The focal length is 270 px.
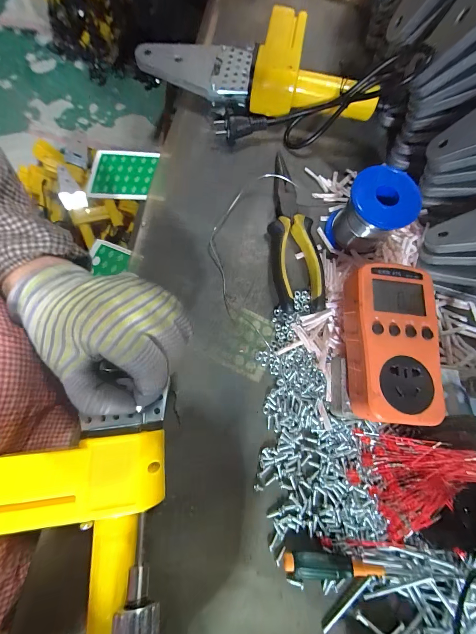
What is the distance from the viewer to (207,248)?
0.900ft

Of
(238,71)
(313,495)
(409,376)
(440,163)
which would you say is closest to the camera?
(409,376)

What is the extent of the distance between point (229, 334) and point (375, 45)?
1.410 feet

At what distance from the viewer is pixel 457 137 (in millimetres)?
240

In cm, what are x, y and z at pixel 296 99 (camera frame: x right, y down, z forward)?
(6.6, -24.4, 29.9)

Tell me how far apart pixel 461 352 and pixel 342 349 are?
13.6 centimetres

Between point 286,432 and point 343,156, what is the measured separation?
32.4 centimetres

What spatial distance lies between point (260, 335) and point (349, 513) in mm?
167

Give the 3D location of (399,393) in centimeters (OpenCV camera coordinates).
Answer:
(11.7, 5.6, 19.2)

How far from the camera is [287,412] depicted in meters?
0.242

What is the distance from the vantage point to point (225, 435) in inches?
9.28

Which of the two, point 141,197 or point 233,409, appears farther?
point 141,197

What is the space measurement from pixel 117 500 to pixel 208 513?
8.6cm

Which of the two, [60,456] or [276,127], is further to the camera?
[276,127]

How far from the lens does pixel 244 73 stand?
11.18 inches

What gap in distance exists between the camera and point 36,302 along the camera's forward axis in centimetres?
18.1

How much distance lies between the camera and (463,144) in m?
0.233

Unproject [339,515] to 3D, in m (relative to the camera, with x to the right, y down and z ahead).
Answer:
(0.086, 0.168, 0.226)

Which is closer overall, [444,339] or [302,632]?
[302,632]

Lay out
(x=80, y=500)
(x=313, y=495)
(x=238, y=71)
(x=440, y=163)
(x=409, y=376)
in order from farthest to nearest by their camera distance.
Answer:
(x=238, y=71), (x=440, y=163), (x=313, y=495), (x=409, y=376), (x=80, y=500)

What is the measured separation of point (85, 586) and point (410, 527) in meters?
0.256

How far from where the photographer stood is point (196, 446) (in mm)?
231

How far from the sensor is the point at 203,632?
19.8 centimetres
